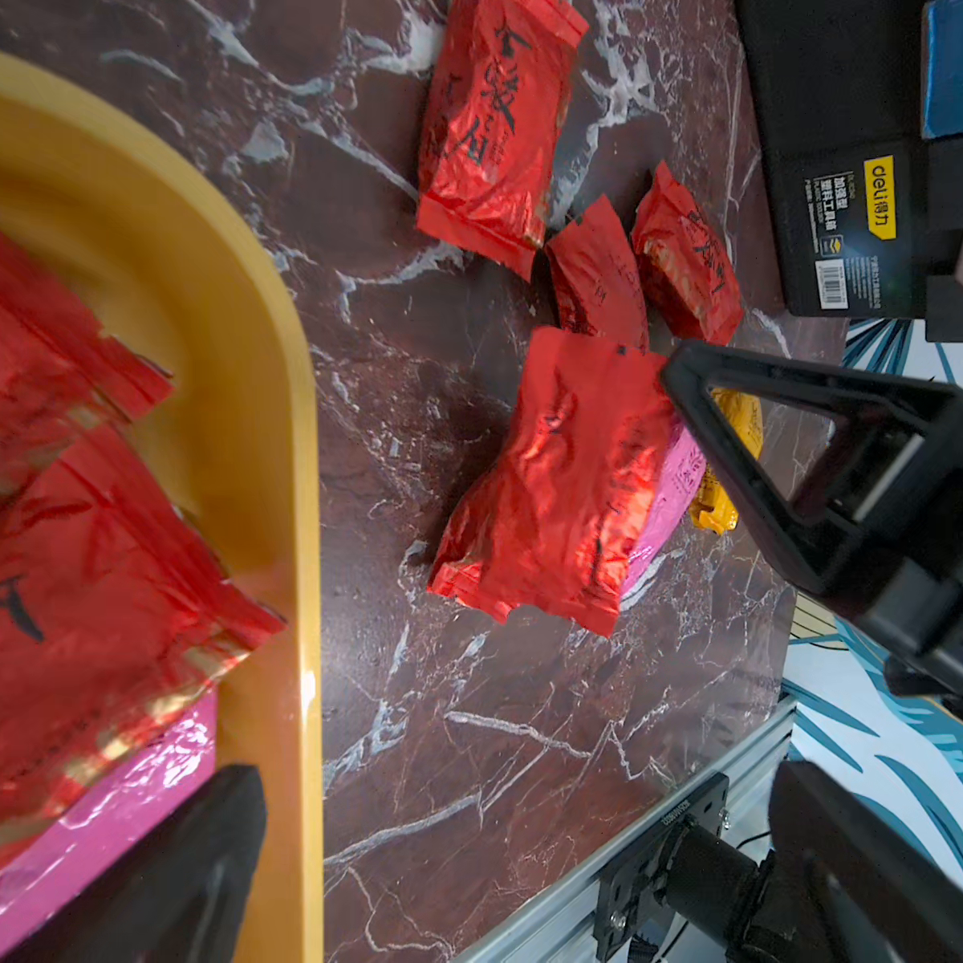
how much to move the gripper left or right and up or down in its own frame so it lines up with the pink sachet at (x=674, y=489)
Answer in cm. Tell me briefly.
Move the gripper 9.0 cm right and 5.3 cm down.
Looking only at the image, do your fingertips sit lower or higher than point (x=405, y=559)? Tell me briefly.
The fingertips are lower in the image.
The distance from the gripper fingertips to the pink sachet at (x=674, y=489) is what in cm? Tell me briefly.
I'd put it at 22.9 cm.
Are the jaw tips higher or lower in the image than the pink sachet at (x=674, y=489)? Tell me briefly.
The jaw tips are lower in the image.
